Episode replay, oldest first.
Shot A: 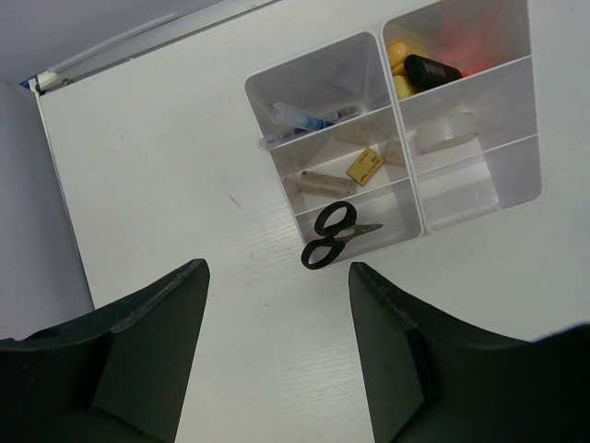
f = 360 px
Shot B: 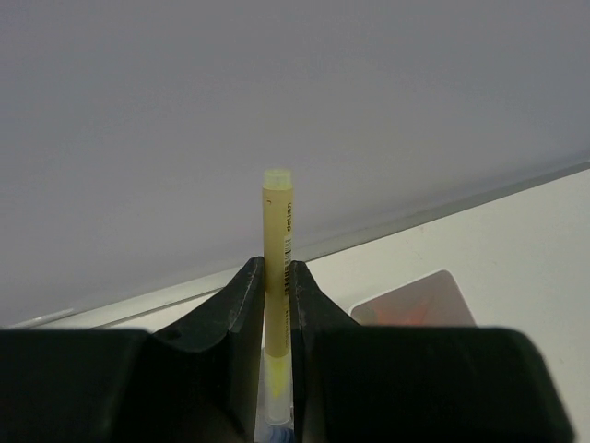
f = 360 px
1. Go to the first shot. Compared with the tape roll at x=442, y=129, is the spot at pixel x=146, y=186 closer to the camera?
no
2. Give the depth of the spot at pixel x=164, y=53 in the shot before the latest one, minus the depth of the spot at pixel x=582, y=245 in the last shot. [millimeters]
-110 mm
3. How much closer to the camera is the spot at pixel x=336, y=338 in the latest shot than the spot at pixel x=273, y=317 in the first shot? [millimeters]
344 mm
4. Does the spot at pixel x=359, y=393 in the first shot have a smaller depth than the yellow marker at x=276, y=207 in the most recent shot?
no
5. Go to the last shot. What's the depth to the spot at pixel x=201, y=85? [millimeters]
about 250 mm
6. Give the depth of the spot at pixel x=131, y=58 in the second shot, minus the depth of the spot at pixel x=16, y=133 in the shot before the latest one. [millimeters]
-195 mm
